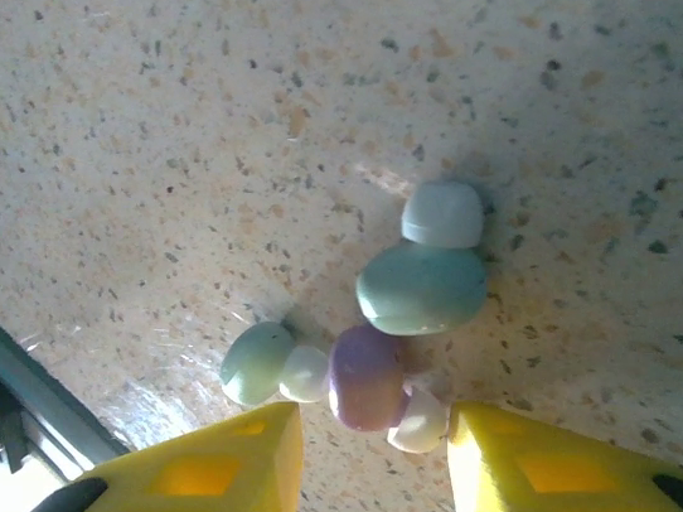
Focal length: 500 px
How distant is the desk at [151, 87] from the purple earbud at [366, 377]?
3.0 in

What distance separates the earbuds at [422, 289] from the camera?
2.9 in

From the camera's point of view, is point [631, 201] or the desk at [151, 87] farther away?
The desk at [151, 87]

